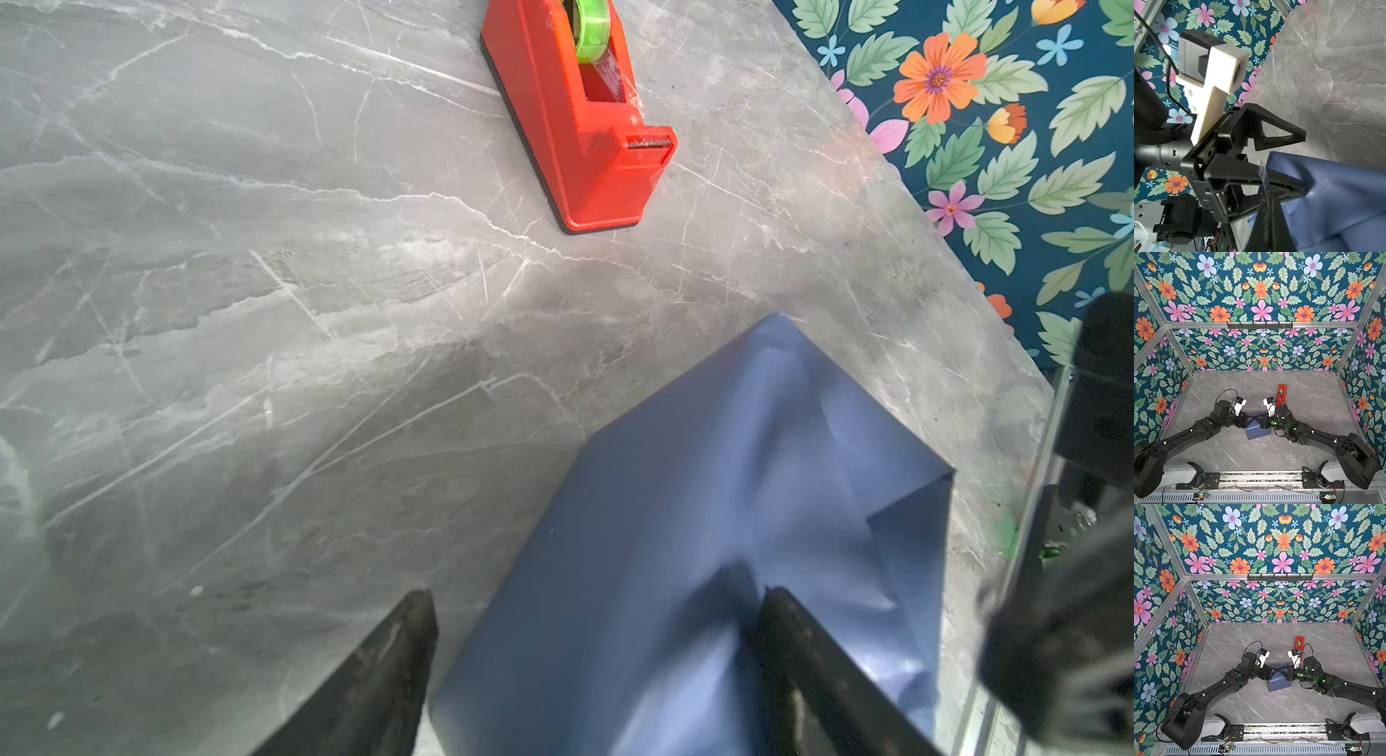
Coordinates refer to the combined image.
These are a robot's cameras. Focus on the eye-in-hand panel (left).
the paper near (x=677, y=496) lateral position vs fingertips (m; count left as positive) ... -0.019
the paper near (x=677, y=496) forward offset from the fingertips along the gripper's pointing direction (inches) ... 0.8
